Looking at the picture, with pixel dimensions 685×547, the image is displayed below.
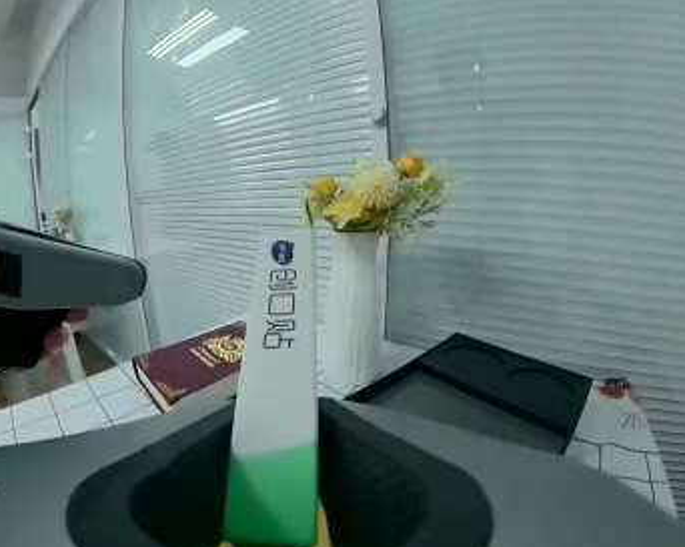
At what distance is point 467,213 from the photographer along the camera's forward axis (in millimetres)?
514

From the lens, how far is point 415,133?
1.698 feet

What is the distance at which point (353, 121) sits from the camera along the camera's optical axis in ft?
1.84

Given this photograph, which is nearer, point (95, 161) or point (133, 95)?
point (133, 95)

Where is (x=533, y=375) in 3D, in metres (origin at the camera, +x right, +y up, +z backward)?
(0.238, -0.126, -0.350)

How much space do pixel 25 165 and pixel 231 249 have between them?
3.67m

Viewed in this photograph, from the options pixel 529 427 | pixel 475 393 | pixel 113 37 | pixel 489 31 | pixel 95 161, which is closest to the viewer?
pixel 529 427

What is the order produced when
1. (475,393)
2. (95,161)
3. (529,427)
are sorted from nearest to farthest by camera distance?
(529,427) < (475,393) < (95,161)

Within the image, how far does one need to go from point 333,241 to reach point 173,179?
0.75m

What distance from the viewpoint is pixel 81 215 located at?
4.715ft

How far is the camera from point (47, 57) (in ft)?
4.55

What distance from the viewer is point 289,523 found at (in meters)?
0.07

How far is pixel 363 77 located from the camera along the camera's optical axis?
52.5 cm

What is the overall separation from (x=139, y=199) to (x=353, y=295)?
1.06m

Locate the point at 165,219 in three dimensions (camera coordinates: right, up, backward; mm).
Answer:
(-629, 191, -947)

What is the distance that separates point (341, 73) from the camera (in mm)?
542

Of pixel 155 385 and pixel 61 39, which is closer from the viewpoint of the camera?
pixel 155 385

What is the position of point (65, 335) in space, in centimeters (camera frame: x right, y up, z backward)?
(-15.9, -4.0, -13.1)

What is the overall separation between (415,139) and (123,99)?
3.970 ft

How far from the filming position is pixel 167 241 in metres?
0.97

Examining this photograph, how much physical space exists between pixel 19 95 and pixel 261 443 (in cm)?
451.8

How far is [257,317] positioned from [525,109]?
53.6 cm

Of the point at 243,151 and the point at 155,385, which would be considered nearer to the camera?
the point at 155,385
